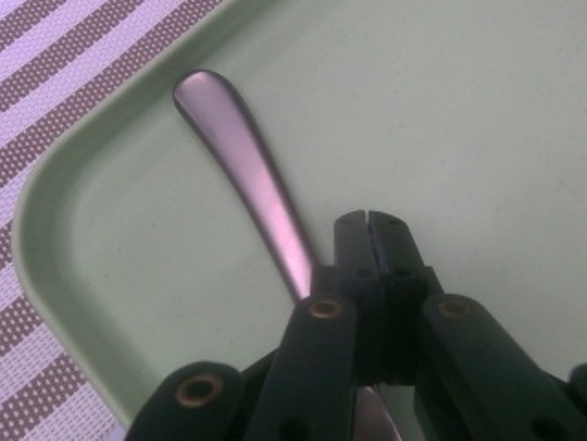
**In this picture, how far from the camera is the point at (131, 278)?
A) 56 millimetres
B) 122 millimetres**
B) 122 millimetres

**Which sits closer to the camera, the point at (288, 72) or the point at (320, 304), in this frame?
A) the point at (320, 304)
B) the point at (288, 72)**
A) the point at (320, 304)

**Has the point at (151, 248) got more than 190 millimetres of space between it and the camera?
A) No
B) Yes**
A) No

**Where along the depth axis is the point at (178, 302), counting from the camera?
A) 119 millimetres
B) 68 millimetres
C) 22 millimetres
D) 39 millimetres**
A) 119 millimetres

